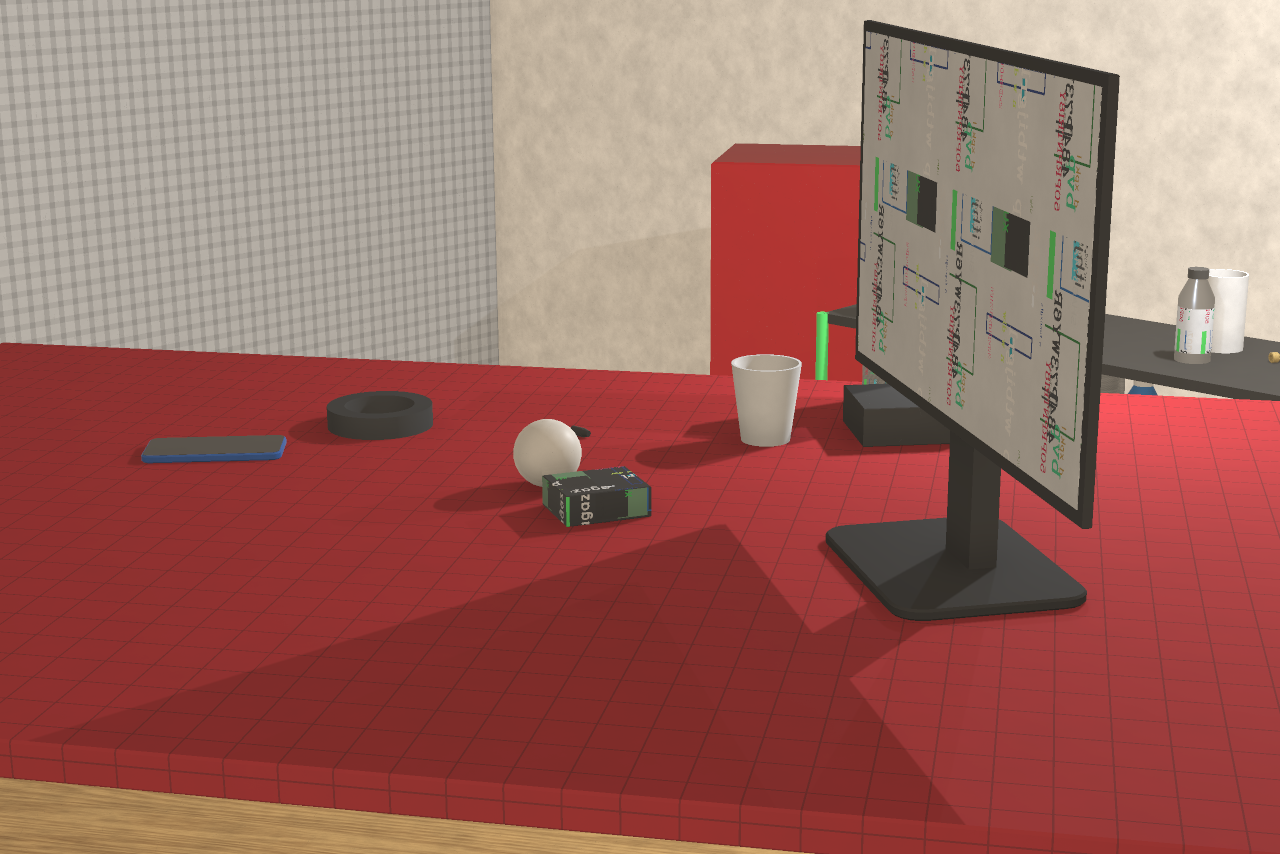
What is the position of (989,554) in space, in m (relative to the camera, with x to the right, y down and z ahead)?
(0.296, 0.108, 1.660)

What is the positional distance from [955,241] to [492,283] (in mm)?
4370

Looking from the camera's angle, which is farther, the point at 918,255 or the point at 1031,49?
the point at 1031,49

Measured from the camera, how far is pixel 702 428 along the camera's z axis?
2120 mm

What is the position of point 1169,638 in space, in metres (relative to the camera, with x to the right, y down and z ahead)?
(0.415, 0.166, 1.535)

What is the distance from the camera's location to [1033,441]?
1482 millimetres

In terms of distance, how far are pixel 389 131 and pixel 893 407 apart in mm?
3698

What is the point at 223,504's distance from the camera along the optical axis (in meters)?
1.87

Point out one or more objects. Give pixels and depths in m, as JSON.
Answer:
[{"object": "box", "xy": [596, 496], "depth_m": 1.805}, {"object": "cup", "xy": [766, 397], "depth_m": 2.030}]

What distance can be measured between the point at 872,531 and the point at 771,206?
255.9 centimetres

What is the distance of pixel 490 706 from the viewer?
1.42 metres

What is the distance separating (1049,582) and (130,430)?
1.03 meters

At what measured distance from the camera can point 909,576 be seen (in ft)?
5.39

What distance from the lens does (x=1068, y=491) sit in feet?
4.67

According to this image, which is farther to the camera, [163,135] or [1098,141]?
[163,135]

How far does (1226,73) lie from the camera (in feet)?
13.79

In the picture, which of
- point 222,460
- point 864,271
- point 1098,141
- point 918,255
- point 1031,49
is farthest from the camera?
point 1031,49

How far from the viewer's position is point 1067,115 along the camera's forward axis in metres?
1.39
